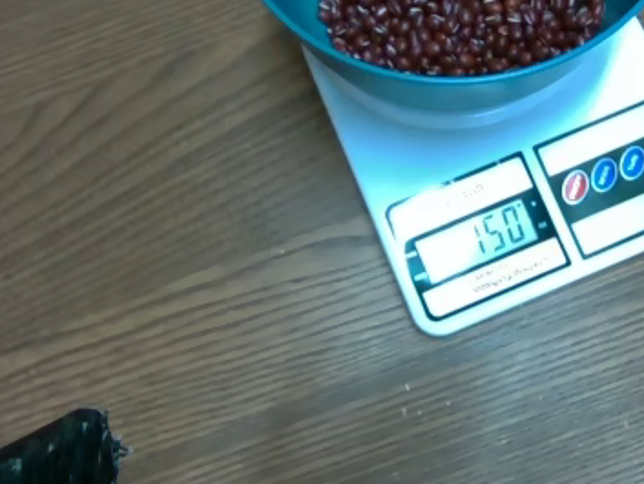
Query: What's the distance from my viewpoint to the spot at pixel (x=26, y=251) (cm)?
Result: Approx. 32.0 centimeters.
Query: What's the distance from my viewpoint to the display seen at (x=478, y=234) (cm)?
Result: Approx. 25.9 centimeters.
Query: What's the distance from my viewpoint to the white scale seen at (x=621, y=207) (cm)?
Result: Approx. 25.0 centimeters.
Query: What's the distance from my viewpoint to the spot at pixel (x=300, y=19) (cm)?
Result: Approx. 24.9 centimeters.
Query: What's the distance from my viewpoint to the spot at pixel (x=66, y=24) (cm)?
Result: Approx. 34.6 centimeters.
